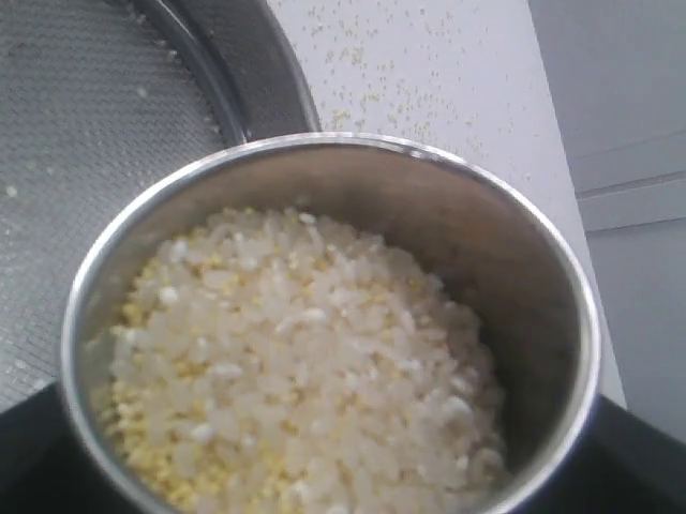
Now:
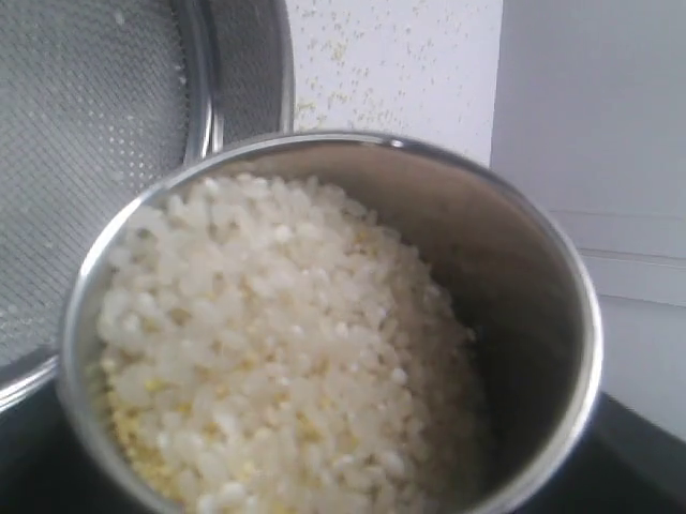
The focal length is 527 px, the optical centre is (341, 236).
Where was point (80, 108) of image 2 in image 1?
[132, 182]
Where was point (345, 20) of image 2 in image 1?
[355, 24]
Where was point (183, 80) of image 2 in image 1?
[216, 129]
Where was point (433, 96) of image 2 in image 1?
[469, 66]
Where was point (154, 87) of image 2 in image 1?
[192, 143]
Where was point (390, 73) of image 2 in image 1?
[416, 58]
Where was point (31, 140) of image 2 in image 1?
[96, 223]
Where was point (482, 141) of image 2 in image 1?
[539, 93]
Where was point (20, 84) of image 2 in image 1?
[73, 176]
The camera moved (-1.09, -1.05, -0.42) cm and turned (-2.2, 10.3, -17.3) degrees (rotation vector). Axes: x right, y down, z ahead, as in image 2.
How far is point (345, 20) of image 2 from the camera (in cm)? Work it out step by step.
Same point in image 1: (355, 24)
Lens distortion: small
With the camera's turn undone = (355, 24) rotated by (2.2, -10.3, 17.3) degrees = (328, 0)
Disparity in y = 0 − 20 = -20 px
Pixels from centre = 0 − 236 = -236 px
Depth = (focal length × move down − pixels from centre × move ahead) / disparity = (527 × (-1.05) − (-236) × (-0.42)) / (-20) = (-553.35 − 99.12) / (-20) = -652.47 / (-20) = 32.6 cm
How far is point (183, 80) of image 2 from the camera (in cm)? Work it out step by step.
Same point in image 1: (216, 129)
Lens distortion: small
With the camera's turn undone = (216, 129) rotated by (2.2, -10.3, 17.3) degrees = (154, 52)
Disparity in x = 154 − 183 = -29 px
Pixels from centre = 154 − 341 = -187 px
Depth = (focal length × move right − pixels from centre × move ahead) / disparity = (527 × (-1.09) − (-187) × (-0.42)) / (-29) = (-574.43 − 78.54) / (-29) = -652.97 / (-29) = 22.5 cm
